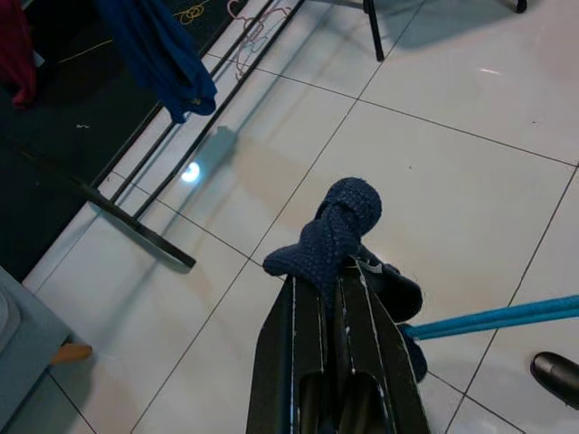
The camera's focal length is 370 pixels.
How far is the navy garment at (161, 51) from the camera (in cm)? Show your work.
Real span ≈ 16.6 cm
Edge pixels: (130, 69), (190, 35)
Span in the image = √((190 − 130)² + (69 − 35)²) = 69 px
Distance = focal length × real span ÷ span in the image = 370 × 16.6 ÷ 69 = 89.0 cm
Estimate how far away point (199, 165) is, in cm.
116.2
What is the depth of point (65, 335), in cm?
88.3
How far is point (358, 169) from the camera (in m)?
0.999
